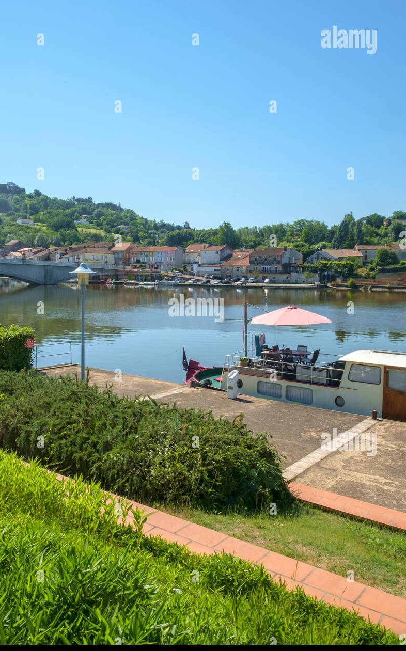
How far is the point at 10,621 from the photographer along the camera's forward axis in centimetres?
293

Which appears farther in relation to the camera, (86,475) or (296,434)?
(296,434)

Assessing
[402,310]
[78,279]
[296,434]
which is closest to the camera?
[296,434]

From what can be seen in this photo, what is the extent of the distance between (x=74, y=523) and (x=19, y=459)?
6.83 feet

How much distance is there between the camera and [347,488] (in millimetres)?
8260

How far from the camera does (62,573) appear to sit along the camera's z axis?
3402 mm

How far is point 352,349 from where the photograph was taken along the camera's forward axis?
3703 centimetres

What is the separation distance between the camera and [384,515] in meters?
6.86

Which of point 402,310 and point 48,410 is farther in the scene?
point 402,310

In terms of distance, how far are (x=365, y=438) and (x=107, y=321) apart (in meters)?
41.6

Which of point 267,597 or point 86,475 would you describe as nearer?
point 267,597

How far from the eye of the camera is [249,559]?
15.3ft

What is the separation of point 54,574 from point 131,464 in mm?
3266

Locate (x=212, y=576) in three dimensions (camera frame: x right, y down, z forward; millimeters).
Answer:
(89, 2344, 4306)

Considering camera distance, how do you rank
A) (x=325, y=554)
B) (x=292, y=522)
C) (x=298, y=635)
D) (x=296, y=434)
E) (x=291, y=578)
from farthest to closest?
1. (x=296, y=434)
2. (x=292, y=522)
3. (x=325, y=554)
4. (x=291, y=578)
5. (x=298, y=635)

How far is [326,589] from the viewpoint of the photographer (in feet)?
14.0

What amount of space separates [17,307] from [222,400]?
168ft

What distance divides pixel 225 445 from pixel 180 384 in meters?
10.5

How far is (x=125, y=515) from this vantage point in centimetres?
506

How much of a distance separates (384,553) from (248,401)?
9299mm

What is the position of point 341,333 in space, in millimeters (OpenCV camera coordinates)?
(13345, 773, 45162)

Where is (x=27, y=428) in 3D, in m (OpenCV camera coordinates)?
(-2.99, 1.76, 7.84)

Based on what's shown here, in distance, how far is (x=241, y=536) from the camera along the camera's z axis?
18.7 feet
